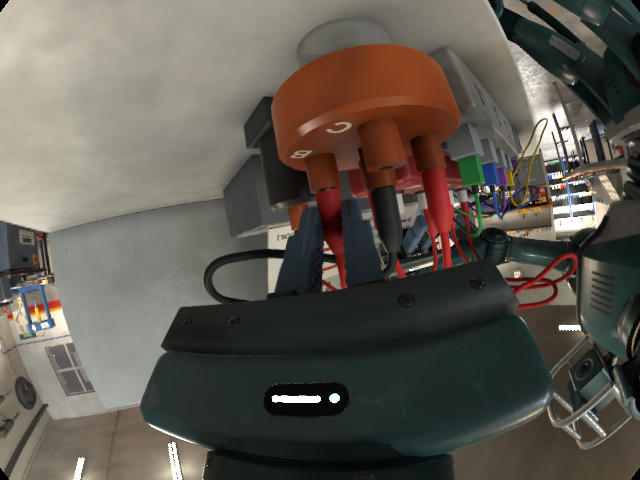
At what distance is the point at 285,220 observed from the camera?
352 mm

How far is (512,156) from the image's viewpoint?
0.319 metres

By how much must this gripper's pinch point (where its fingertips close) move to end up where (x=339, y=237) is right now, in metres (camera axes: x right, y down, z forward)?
(0.004, 0.013, -0.008)

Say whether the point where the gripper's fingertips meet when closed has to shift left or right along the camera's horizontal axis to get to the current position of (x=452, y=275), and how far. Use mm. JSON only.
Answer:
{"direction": "right", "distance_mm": 29}

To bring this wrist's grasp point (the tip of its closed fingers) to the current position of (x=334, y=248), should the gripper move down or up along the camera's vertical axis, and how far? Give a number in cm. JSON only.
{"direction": "down", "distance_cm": 2.0}

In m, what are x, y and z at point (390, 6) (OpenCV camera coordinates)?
(0.044, -0.145, 0.091)

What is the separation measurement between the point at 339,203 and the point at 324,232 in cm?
2.0

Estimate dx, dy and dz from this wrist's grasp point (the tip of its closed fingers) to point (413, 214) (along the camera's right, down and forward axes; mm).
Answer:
(241, -53, 443)

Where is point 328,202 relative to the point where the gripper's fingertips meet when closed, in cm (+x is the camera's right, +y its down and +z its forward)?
(-0.3, -0.8, -1.0)

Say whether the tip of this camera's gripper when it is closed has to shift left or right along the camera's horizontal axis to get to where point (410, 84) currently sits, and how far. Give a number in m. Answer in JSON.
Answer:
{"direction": "right", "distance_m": 0.031}

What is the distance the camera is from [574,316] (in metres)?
2.876

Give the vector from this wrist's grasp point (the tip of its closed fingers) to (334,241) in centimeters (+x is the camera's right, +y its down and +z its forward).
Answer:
(0.1, 1.6, -0.7)

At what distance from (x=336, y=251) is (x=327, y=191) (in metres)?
0.038

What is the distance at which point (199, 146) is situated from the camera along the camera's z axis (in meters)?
0.249

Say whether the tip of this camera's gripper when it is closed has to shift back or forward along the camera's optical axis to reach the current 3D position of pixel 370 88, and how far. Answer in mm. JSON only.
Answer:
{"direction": "back", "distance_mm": 69}

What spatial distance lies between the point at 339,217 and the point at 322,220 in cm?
1.1

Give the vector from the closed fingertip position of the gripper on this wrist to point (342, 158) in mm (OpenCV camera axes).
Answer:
(8, -42, 7)

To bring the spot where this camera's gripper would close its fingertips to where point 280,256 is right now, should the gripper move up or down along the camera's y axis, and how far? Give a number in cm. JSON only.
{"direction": "down", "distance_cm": 2.5}

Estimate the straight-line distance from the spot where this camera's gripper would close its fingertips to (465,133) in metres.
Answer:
0.143

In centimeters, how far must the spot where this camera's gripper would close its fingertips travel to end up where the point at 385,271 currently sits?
5.0
